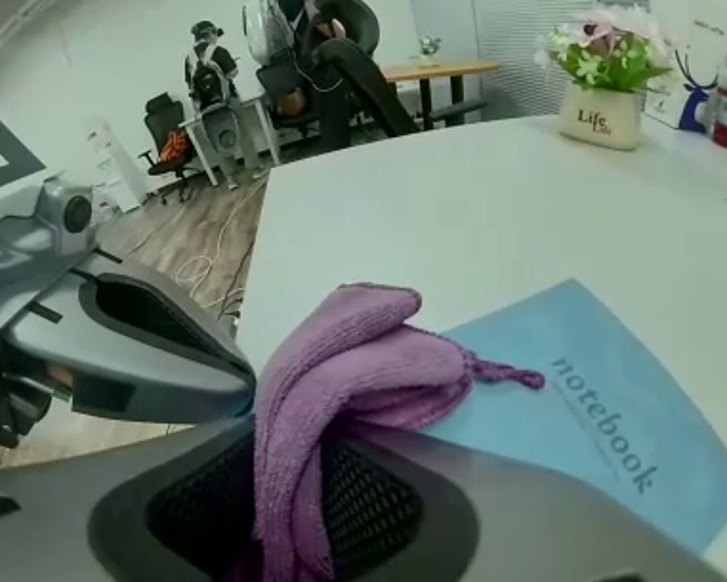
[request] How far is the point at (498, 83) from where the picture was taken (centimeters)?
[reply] Relative to the camera, the point at (498, 83) sits at a depth of 184.1 centimeters.
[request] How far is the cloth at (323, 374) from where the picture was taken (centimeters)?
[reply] Relative to the camera, the cloth at (323, 374) sits at a depth of 9.8 centimeters.
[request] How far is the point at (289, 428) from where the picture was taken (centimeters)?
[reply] Relative to the camera, the point at (289, 428) sits at a depth of 8.7 centimeters.
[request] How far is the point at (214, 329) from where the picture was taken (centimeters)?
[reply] Relative to the camera, the point at (214, 329) sits at a depth of 13.7 centimeters.
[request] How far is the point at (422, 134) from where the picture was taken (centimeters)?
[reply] Relative to the camera, the point at (422, 134) sits at a depth of 45.0 centimeters.
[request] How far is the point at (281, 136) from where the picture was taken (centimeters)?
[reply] Relative to the camera, the point at (281, 136) sits at a depth of 311.8 centimeters.
